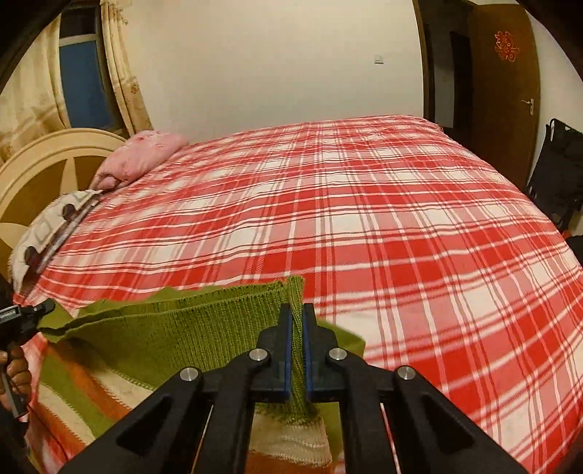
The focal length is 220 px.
camera to the surface at (429, 330) distance pls
A: 0.020 meters
B: 0.091 meters
C: 0.192 meters
D: 0.043 meters
Answer:
C
Could you check which is nearer to the camera, the surface at (437, 323) or the surface at (306, 73)?
A: the surface at (437, 323)
B: the surface at (306, 73)
Answer:
A
camera distance: the surface at (404, 88) less than the surface at (222, 283)?
A: No
B: Yes
Answer:
A
